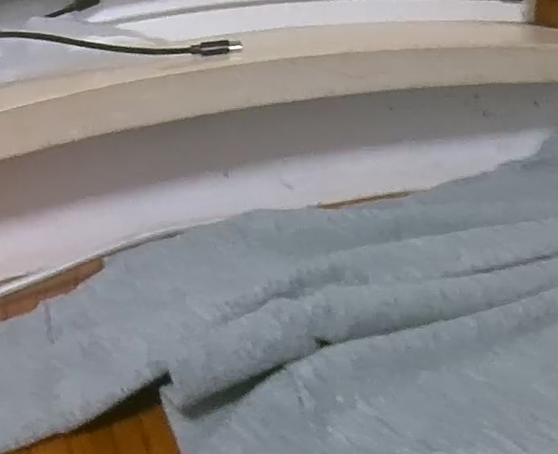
What's the spatial distance between the spot at (246, 48) and the pale grey-green knitted sweater seen at (557, 350)? Answer: ~249 millimetres
Say how far the spot at (391, 324) is from the spot at (445, 113). Answer: ~238 millimetres
Okay, the spot at (344, 0) versus the pale grey-green knitted sweater seen at (557, 350): which one's closer to the camera? Answer: the pale grey-green knitted sweater seen at (557, 350)
is the spot at (391, 324) closer than 100 millimetres to the camera
True or false? Answer: false
Which lies at the greater depth: the spot at (445, 113) or the spot at (552, 267)? Answer: the spot at (445, 113)
Estimate depth: the spot at (345, 104). Answer: ~396 millimetres
